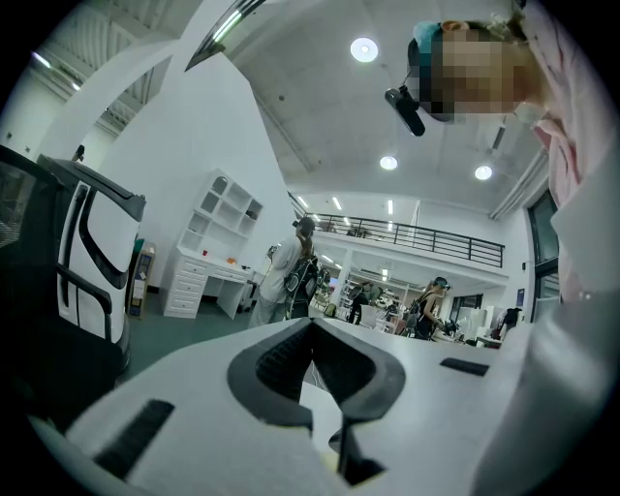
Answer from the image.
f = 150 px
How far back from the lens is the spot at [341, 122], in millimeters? The range from the camera to the spot at [341, 122] is 4142 millimeters.
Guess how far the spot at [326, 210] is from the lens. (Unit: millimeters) The range from the camera to the spot at [326, 210] is 7054 millimeters.
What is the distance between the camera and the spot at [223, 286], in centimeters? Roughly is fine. The depth of the spot at [223, 286] is 221 centimeters.
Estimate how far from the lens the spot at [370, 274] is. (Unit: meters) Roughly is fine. The spot at [370, 274] is at a depth of 5.40 meters.
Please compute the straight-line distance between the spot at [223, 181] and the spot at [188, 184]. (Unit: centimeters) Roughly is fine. Measured point to point, the spot at [223, 181] and the spot at [188, 184] are 47 centimeters apart.
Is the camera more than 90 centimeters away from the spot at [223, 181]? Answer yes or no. yes
